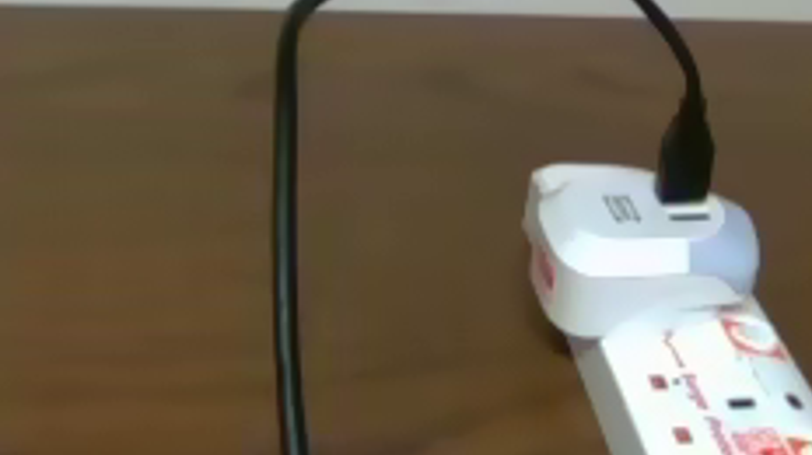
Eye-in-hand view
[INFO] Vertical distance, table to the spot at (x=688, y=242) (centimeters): 6
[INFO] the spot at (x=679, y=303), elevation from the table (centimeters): 4
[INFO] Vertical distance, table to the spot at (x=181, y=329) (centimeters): 0
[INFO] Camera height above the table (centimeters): 25
